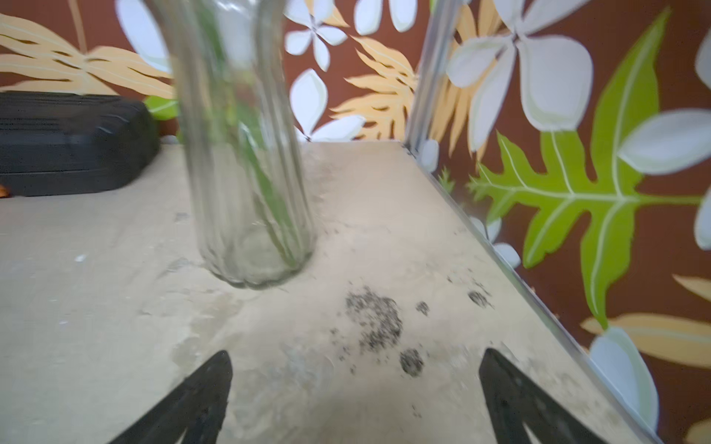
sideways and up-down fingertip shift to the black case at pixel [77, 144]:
Left 29 cm and up 4 cm.
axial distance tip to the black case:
20 cm.
